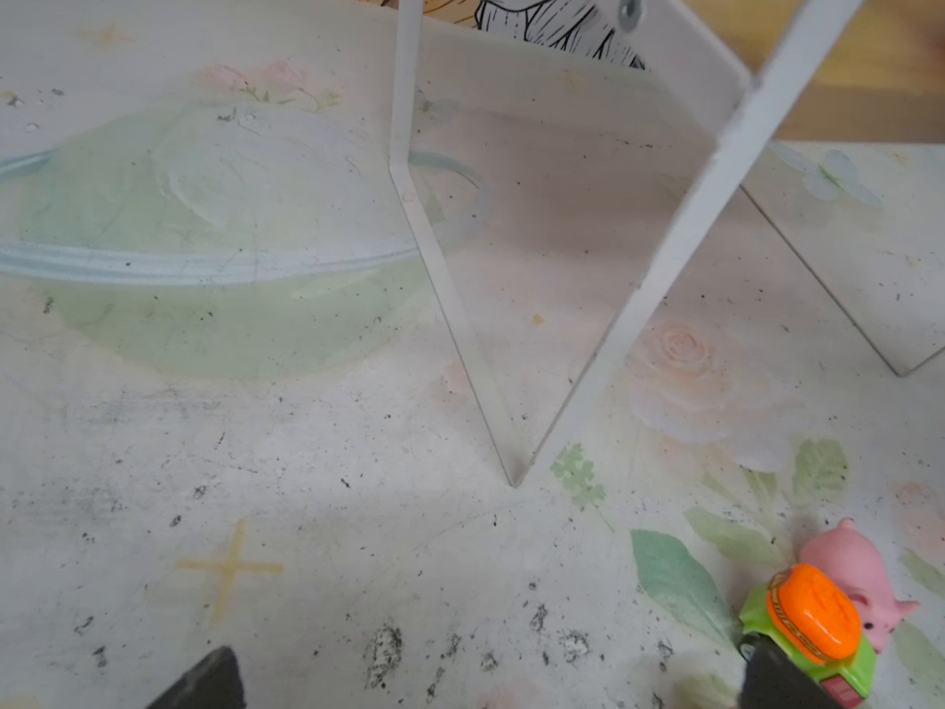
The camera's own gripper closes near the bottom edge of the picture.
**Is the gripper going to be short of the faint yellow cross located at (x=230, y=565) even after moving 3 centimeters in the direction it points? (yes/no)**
yes

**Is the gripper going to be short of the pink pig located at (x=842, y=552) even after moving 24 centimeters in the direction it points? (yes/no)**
no

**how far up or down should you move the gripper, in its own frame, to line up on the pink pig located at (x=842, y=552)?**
down by 6.7 centimeters

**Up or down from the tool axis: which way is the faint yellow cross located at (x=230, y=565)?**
down

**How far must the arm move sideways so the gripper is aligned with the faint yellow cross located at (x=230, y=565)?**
left by 9.0 centimeters

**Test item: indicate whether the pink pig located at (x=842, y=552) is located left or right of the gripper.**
right

